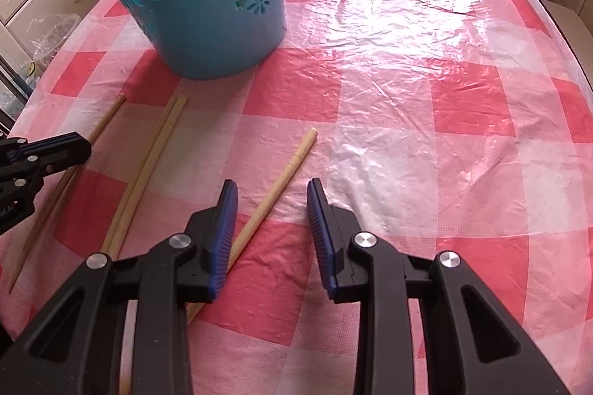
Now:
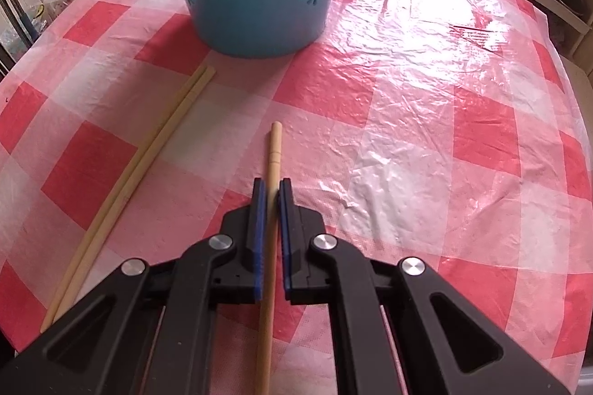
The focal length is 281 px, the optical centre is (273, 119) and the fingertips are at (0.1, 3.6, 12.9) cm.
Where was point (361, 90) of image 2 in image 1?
[328, 85]
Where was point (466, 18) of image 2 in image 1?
out of view
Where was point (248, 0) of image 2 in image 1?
[197, 25]
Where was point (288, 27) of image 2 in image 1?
[244, 40]
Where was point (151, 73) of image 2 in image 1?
[131, 111]
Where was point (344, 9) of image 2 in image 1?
[303, 8]
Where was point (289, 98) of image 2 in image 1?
[258, 109]
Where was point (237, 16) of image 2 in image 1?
[192, 42]
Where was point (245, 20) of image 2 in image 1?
[200, 44]
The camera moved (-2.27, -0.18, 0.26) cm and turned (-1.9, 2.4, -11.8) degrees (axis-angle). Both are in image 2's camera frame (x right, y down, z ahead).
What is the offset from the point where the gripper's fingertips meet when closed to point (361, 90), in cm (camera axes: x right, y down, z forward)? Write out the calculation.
Same point in image 1: (328, 85)
Lens distortion: small
With the camera's turn undone = (328, 85) rotated by (1.9, -2.4, 11.8) degrees = (323, 87)
Shift in x = 323 − 361 = -38 px
Pixels from centre = 323 − 273 = 50 px
Depth = (focal length × move right − pixels from centre × move ahead) / shift = (281 × (-2.27) − 50 × 0.26) / (-38) = (-637.87 − 13) / (-38) = -650.87 / (-38) = 17.1 cm
Right of the camera ≈ 5.6 cm
Down from the camera ≈ -1.8 cm
From the fingertips = (right, down, depth) − fingertips = (5.6, -1.8, 17.1) − (0.1, 3.6, 12.9) = (5.5, -5.4, 4.2) cm
Between the fingers? no
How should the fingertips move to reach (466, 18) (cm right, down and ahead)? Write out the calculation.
Same point in image 1: out of view, so can't triangulate
Depth by eye ≈ 20.3 cm
Right of the camera ≈ 17.9 cm
Down from the camera ≈ -9.4 cm
From the fingertips = (right, down, depth) − fingertips = (17.9, -9.4, 20.3) − (0.1, 3.6, 12.9) = (17.8, -13.0, 7.4) cm
Between the fingers? no
